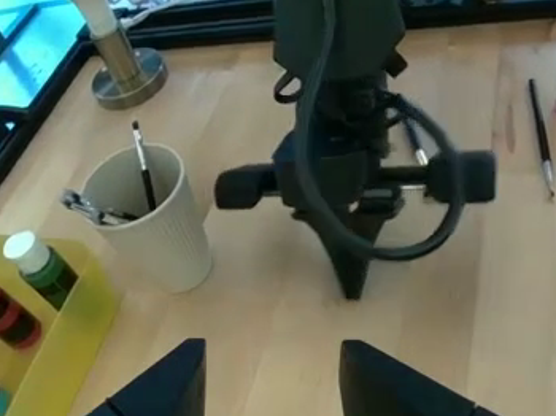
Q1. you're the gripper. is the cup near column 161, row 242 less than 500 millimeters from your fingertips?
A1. Yes.

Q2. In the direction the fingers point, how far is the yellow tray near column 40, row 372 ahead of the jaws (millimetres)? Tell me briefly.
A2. Close to 222 millimeters.

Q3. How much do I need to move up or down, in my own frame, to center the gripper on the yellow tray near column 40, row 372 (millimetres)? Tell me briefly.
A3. Estimate: 137 millimeters down.

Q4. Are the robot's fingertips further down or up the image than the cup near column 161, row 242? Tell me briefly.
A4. The robot's fingertips are further down in the image.

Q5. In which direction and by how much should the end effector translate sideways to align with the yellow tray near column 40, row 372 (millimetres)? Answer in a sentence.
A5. It comes to 142 millimeters to the left.

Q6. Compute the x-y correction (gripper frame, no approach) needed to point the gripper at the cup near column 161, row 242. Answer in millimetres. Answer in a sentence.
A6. Move the gripper 57 millimeters to the left and 52 millimeters down.

